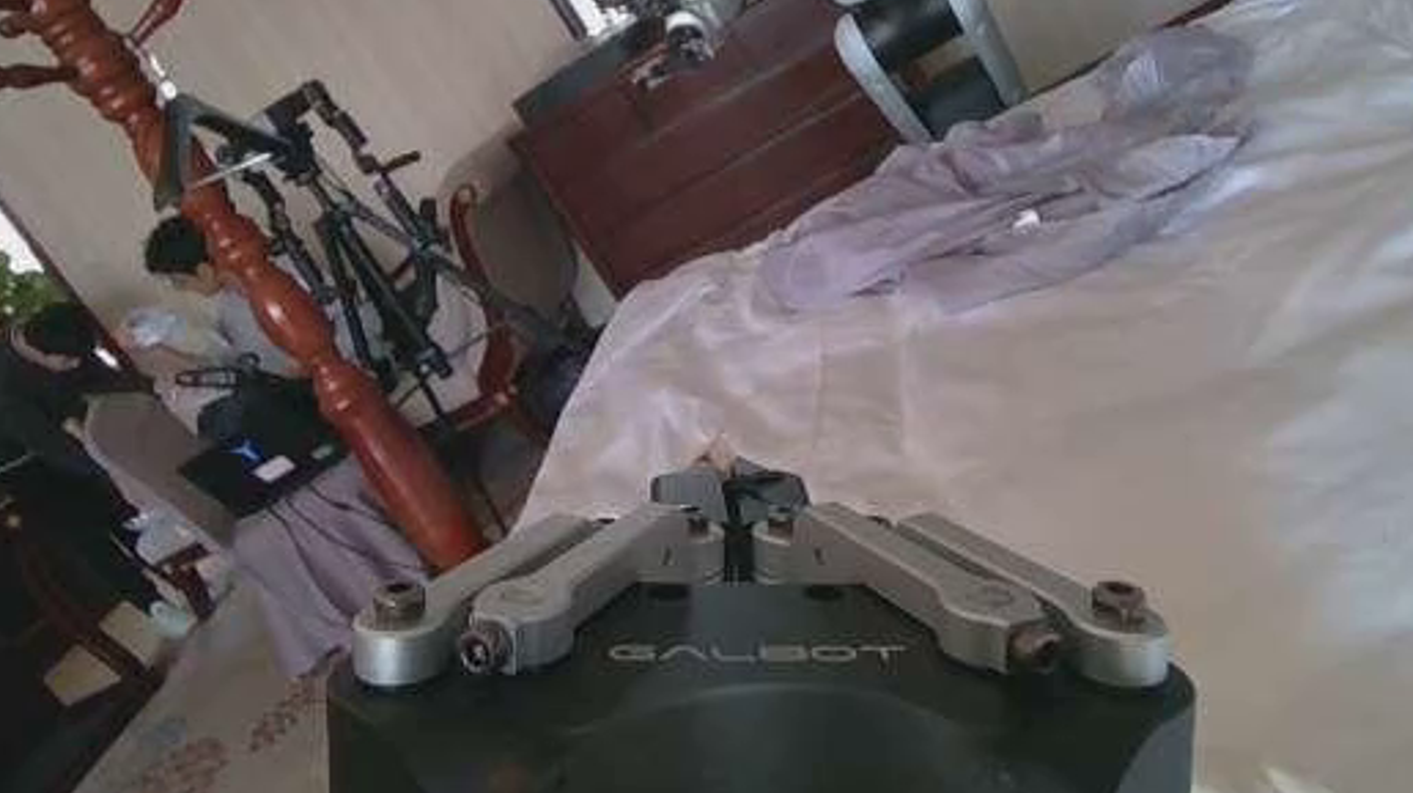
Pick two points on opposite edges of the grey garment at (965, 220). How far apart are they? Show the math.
True span ~ 56.0 cm
Opposite edges: (784, 303), (1239, 97)
Span in the image = sqrt((1239 - 784)**2 + (303 - 97)**2) = 499 px
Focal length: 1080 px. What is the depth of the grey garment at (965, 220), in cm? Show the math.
Distance from the camera = focal length * true span / span in the image = 1080 * 56.0 / 499 = 121.2 cm
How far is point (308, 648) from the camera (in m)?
2.855
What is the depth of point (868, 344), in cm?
114.0
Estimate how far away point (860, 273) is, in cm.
126.0
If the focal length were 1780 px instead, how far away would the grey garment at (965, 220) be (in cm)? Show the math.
Distance from the camera = focal length * true span / span in the image = 1780 * 56.0 / 499 = 199.8 cm
